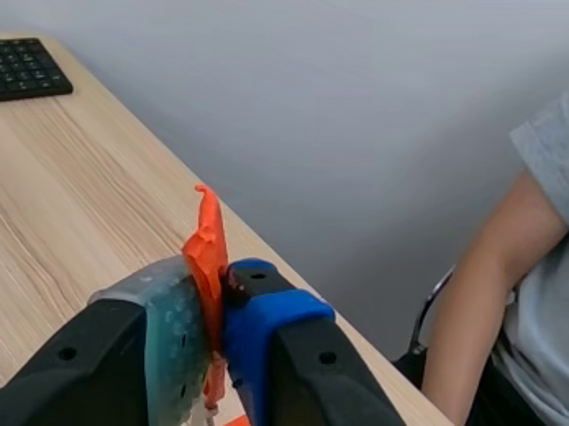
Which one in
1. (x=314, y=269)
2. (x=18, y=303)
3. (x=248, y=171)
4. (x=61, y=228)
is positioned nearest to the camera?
(x=18, y=303)

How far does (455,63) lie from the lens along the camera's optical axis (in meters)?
0.919

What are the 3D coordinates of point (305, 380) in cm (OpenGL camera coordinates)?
(0.3, -2.2, -8.4)

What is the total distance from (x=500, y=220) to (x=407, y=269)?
34.6 cm

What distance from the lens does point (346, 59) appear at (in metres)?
0.920

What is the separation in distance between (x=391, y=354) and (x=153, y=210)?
74.5 centimetres

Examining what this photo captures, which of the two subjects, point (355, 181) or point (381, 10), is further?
point (355, 181)

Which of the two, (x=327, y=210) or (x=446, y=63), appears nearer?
(x=446, y=63)

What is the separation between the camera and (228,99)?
0.959 metres

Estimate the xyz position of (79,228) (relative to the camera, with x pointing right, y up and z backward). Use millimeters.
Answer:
(-200, -16, -625)

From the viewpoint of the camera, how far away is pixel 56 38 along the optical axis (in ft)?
2.991

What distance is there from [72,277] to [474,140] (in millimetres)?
654

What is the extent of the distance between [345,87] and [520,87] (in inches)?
9.86

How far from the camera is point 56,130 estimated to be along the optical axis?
741 millimetres

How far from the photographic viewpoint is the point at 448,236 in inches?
43.05

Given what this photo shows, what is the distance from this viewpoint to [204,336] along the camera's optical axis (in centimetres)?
12.4

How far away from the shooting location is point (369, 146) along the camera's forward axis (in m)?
1.000

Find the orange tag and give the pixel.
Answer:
(207,249)
